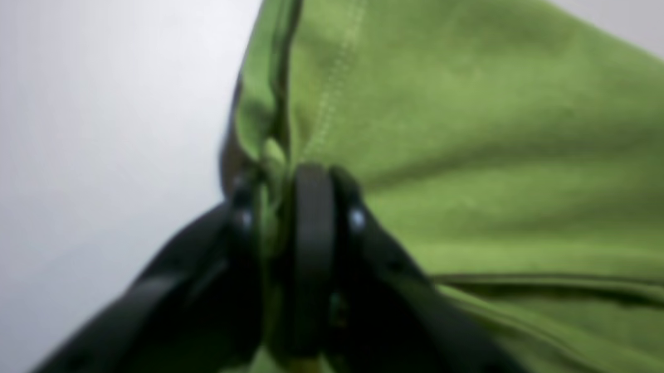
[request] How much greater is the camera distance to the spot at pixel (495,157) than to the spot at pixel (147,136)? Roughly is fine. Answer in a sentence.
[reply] The distance from the camera to the spot at pixel (495,157) exceeds that to the spot at pixel (147,136) by 2 centimeters.
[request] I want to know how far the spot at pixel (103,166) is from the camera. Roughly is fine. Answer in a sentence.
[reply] The depth of the spot at pixel (103,166) is 12 centimeters.
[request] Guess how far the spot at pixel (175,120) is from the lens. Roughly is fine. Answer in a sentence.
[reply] In this image, the depth of the spot at pixel (175,120) is roughly 12 centimeters.
